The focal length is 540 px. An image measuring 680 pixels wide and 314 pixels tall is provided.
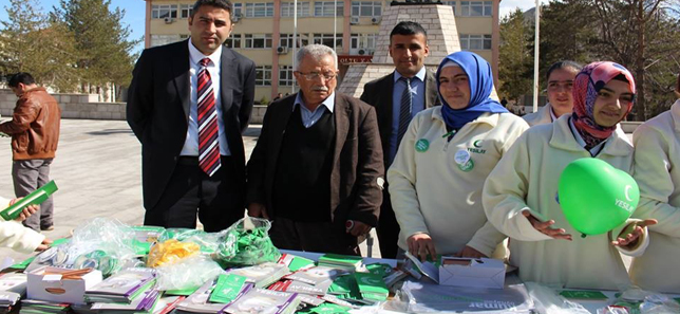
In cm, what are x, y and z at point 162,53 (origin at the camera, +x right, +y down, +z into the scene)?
(-110, -64, 334)

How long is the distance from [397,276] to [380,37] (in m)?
14.5

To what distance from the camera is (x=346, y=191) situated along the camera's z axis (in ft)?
10.7

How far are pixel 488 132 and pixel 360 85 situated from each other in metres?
13.3

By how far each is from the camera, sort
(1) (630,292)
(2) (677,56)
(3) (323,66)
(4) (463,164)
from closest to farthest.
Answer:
(1) (630,292)
(4) (463,164)
(3) (323,66)
(2) (677,56)

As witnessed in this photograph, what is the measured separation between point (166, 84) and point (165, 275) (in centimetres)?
153

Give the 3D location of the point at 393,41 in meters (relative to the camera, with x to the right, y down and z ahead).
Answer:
(0.40, -0.86, 4.06)

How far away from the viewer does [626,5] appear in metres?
29.1

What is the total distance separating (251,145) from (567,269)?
15559 mm

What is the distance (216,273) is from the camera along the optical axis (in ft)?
7.14

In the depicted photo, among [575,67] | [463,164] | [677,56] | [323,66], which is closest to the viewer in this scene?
[463,164]

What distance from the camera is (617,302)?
6.61ft

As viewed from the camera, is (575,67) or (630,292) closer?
(630,292)

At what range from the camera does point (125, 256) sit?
230 cm

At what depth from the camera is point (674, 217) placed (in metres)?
2.13

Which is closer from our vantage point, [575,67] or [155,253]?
[155,253]

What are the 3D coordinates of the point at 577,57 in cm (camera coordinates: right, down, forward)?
(1526, -639, 3484)

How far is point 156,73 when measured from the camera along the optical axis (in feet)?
10.8

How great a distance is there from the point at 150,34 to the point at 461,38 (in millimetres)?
26983

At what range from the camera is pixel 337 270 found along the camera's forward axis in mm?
2360

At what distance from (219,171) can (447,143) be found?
1414 millimetres

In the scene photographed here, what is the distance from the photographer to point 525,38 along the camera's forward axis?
51.9m

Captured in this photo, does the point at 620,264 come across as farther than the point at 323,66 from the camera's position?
No
